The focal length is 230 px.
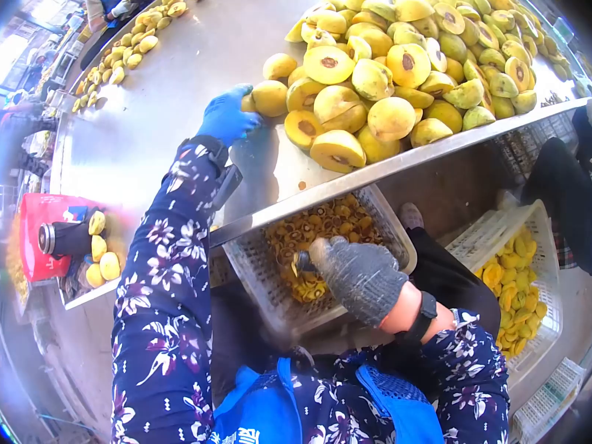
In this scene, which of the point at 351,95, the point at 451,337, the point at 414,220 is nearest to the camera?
the point at 451,337

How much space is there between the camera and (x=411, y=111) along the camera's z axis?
0.767 feet

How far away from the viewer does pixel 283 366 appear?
24.9 centimetres

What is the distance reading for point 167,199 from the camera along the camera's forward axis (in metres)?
0.21

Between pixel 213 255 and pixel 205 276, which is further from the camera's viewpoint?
pixel 213 255

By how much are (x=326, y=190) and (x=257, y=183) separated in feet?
0.41

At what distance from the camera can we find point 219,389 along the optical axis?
0.978 ft

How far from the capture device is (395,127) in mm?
235

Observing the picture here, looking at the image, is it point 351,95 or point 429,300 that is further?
point 351,95

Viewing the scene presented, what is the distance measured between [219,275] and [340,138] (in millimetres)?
524

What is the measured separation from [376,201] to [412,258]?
139 millimetres

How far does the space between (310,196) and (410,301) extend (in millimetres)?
174

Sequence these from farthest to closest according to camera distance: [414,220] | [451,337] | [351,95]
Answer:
[414,220], [351,95], [451,337]

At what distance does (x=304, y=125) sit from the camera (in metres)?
0.30

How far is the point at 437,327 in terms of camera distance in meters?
0.19

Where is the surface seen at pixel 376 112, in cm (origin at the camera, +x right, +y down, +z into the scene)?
(9.8, -13.3, 24.2)

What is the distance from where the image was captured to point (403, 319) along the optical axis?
20.3 cm

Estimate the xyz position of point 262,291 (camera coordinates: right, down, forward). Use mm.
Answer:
(-77, 162, 511)

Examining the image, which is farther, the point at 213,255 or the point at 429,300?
the point at 213,255

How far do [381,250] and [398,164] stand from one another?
108mm

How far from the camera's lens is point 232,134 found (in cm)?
26.8

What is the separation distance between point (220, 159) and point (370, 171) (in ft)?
0.60

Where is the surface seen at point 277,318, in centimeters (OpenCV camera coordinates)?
(-4.3, 22.7, 50.2)
